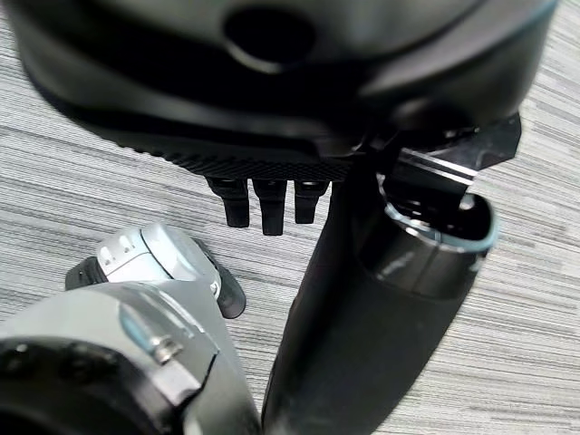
Is the spot at (166, 149) or is the spot at (567, 292) the farther one from the camera?
Answer: The spot at (567, 292) lies farther out.
Depth estimate for the spot at (57, 381), please. A rough figure will do.
Answer: Looks like 10cm.
Would you say the spot at (340, 149) sits under 13cm away from the camera?
Answer: yep
Range to the spot at (86, 402)? A rough figure will do.
Answer: Close to 10cm.
what depth is the spot at (144, 143) at
A rough figure will do.
Answer: Depth: 6cm.
How far into the scene is the spot at (567, 313), counting from the camera? A rough figure will do.
Answer: About 71cm.
